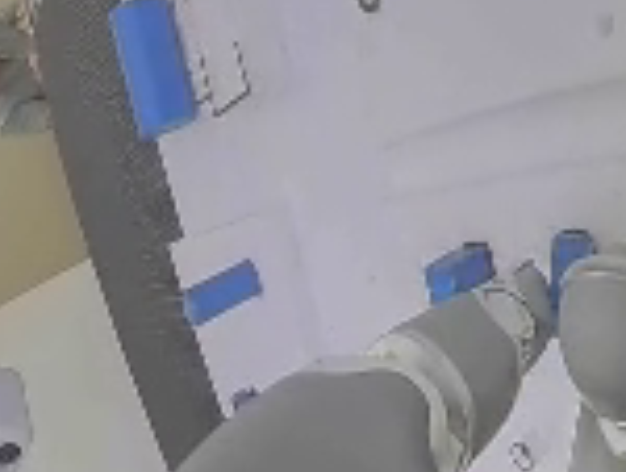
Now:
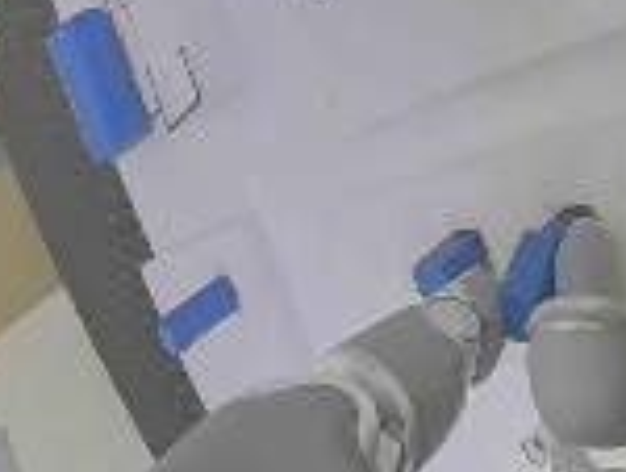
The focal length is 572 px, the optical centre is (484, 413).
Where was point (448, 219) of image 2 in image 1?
[461, 231]
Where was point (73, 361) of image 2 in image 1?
[87, 336]
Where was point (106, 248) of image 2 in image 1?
[138, 222]
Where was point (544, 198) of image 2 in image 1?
[549, 220]
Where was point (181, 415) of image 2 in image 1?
[191, 390]
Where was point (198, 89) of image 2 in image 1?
[247, 83]
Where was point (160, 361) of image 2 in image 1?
[176, 335]
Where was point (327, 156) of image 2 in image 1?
[358, 161]
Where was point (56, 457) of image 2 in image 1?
[59, 427]
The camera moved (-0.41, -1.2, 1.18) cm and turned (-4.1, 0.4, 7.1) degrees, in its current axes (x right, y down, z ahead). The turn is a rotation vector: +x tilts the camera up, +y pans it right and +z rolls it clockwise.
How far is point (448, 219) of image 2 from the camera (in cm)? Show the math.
Match in image 1: (461, 231)
Lens distortion: too large to triangulate
Estimated depth ≈ 15.4 cm
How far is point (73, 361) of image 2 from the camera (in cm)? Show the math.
Match in image 1: (87, 336)
Lens distortion: too large to triangulate
Estimated depth ≈ 99.7 cm
